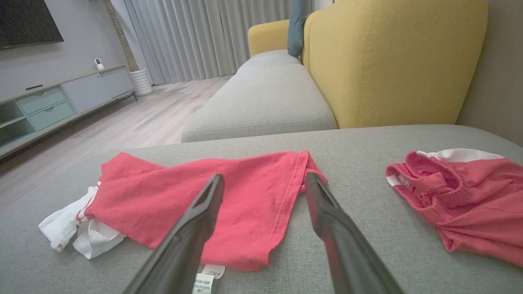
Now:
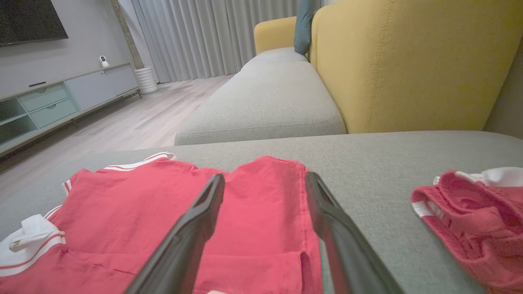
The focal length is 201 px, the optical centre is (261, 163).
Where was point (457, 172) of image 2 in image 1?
[417, 151]
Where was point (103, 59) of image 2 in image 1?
[98, 62]
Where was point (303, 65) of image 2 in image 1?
[296, 67]
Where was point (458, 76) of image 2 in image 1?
[431, 78]
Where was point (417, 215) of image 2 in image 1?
[390, 185]
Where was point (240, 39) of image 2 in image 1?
[233, 41]
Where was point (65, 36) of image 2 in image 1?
[60, 40]
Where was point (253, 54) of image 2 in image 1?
[247, 56]
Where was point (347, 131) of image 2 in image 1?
[338, 127]
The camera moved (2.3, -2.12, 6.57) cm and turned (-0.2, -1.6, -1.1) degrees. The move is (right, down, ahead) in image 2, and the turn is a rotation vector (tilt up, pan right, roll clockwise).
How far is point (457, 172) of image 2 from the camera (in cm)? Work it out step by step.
Same point in image 1: (417, 151)
Lens distortion: too large to triangulate
Depth ~ 18.9 cm
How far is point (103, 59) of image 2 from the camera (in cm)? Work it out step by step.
Same point in image 1: (98, 62)
Lens distortion: too large to triangulate
Depth ~ 256.6 cm
